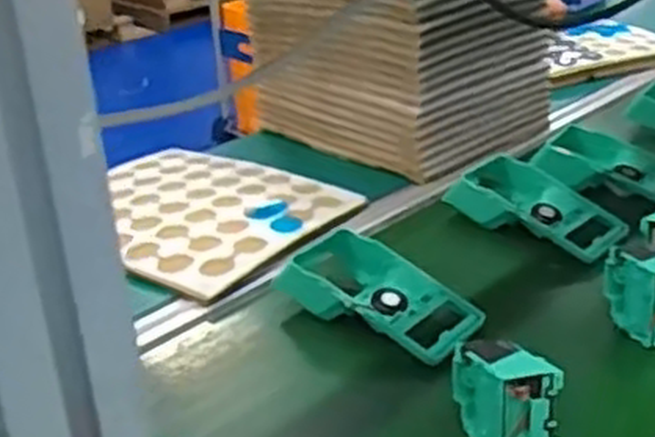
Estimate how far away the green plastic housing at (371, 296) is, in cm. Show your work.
Edge pixels: (300, 249), (454, 351)
Physical size ≈ 16.4 cm
Apparent size = √((454 - 300)² + (351 - 249)²) = 185 px
Focal length ≈ 950 px
Distance from the camera = focal length · physical size / apparent size = 950 · 16.4 / 185 = 84.2 cm
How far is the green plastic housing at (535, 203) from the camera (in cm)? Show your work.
Edge pixels: (465, 174), (611, 248)
Physical size ≈ 17.0 cm
Apparent size = √((611 - 465)² + (248 - 174)²) = 164 px
Distance from the camera = focal length · physical size / apparent size = 950 · 17.0 / 164 = 98.5 cm
